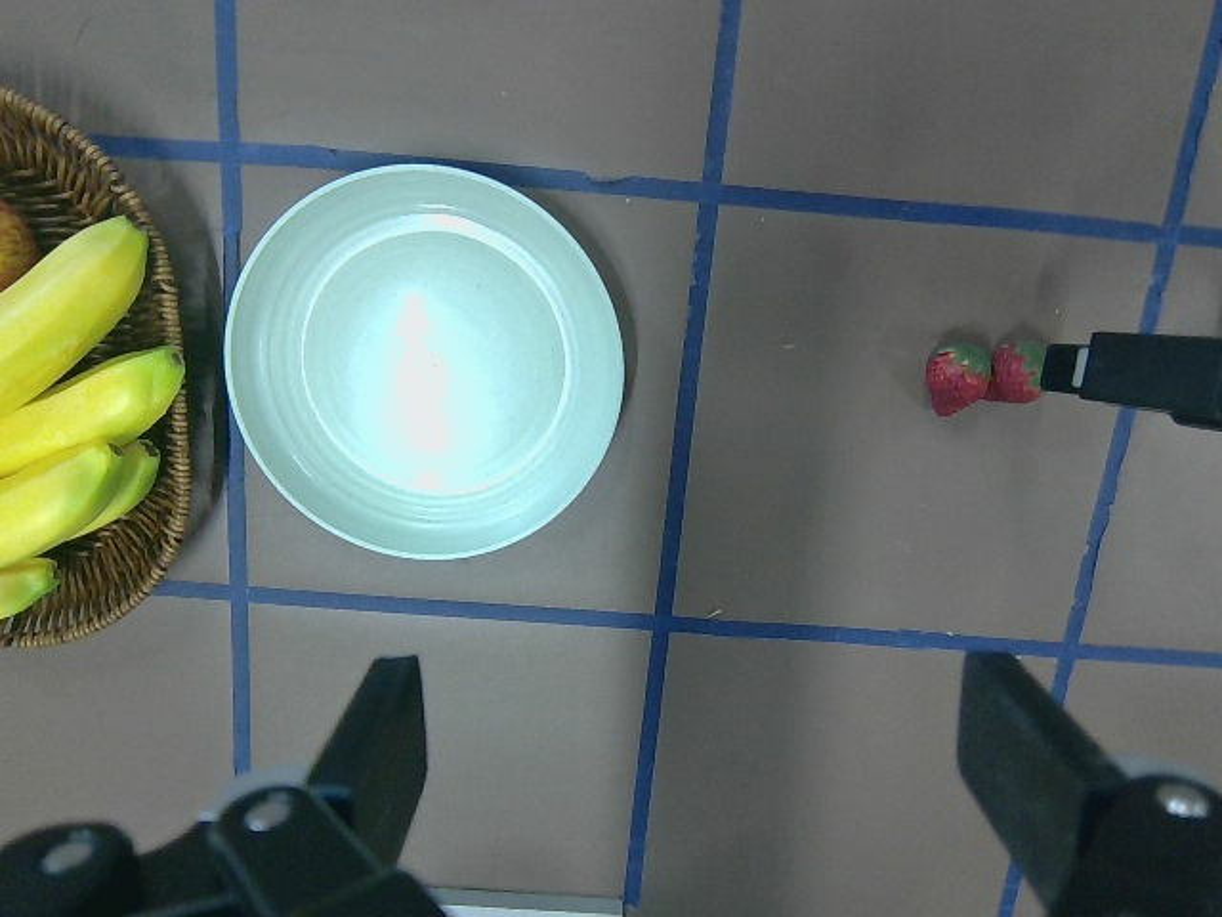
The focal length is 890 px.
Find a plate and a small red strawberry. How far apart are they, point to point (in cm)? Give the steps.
Plate: pixel (426, 348), depth ≈ 45.9 cm
Small red strawberry: pixel (957, 371), depth ≈ 44.9 cm
Gap across the image ≈ 26.9 cm
Depth gap = 45.9 - 44.9 = 1.0 cm
Total distance = sqrt(gap across the image^2 + depth gap^2) = sqrt(26.9^2 + 1.0^2) = 26.9 cm
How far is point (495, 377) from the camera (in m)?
0.463
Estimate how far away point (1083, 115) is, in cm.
44.2
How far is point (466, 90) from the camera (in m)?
0.434
